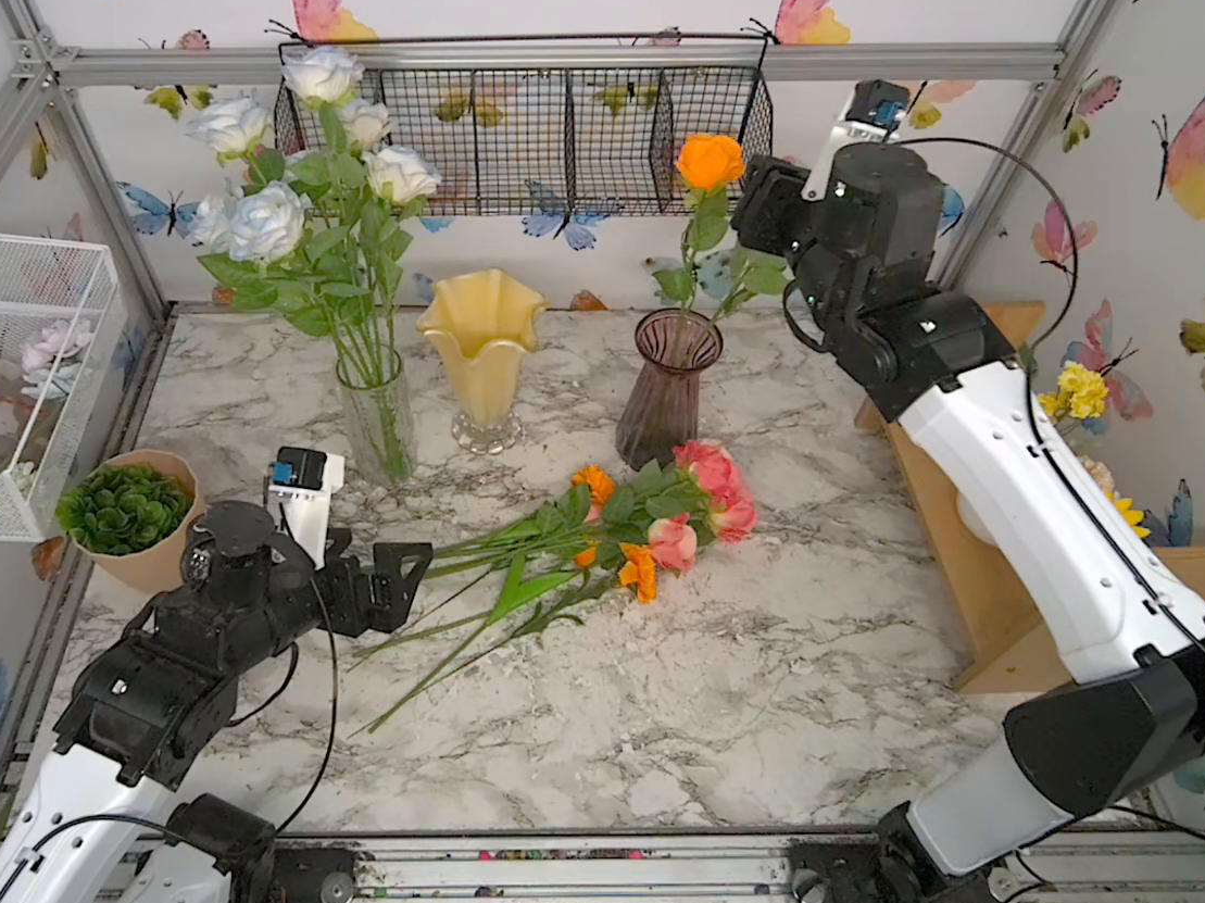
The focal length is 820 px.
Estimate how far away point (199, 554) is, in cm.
51.7
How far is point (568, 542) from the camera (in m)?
0.950
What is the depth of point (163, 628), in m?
0.536
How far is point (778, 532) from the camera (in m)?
1.000
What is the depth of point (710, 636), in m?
0.914
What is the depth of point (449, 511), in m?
1.016
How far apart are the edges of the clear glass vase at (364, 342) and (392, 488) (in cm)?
20.5
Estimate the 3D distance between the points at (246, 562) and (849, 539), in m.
0.743
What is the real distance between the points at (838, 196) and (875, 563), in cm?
60.1
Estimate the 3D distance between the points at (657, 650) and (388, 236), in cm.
53.2
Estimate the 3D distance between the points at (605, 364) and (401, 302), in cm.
40.1
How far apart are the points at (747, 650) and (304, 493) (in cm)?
54.4
